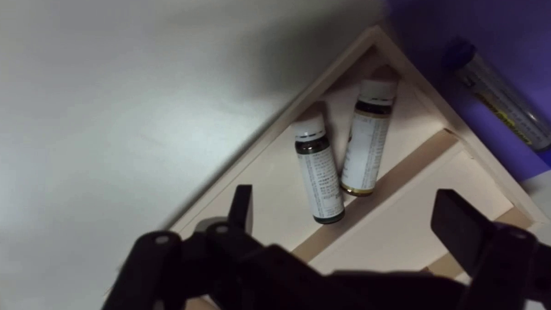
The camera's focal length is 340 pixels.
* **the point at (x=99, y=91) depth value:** 24 centimetres.
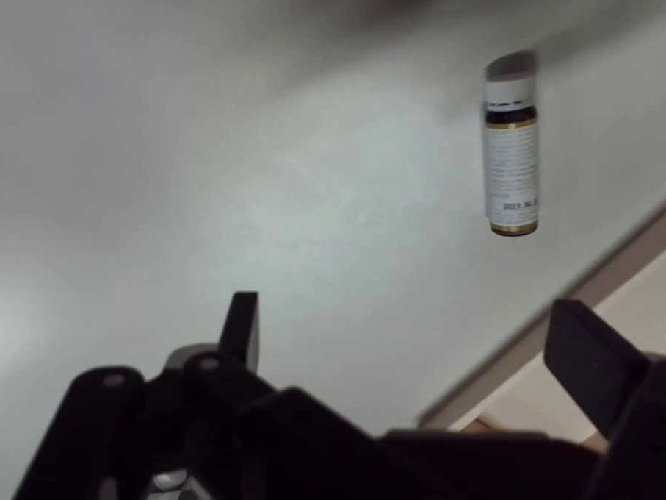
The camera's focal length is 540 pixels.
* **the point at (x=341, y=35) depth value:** 27 centimetres.
